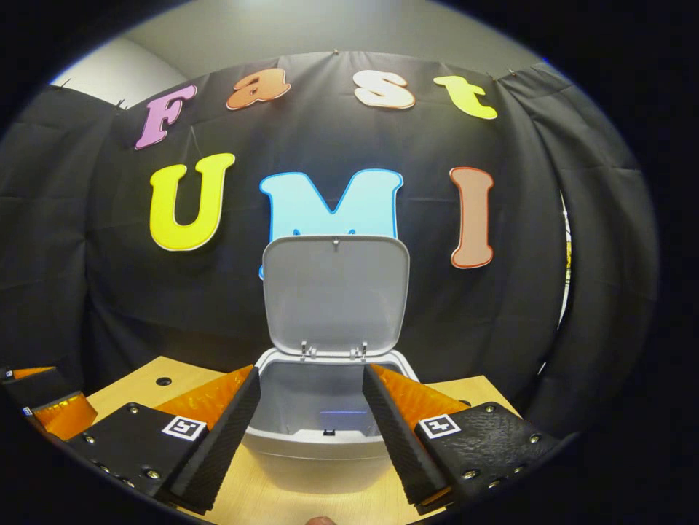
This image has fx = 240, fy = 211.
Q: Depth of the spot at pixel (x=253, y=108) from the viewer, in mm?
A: 496
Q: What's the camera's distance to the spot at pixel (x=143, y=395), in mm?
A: 355
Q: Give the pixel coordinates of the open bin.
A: (x=316, y=437)
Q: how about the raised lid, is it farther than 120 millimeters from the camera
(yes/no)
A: yes
